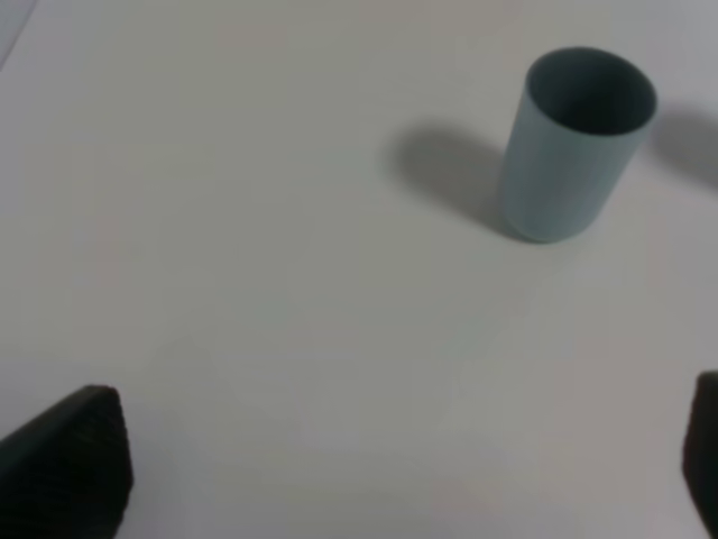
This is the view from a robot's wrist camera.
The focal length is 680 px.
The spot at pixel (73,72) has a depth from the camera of 46 centimetres.
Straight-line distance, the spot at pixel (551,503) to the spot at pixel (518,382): 6 centimetres.
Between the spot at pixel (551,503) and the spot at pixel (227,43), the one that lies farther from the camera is the spot at pixel (227,43).
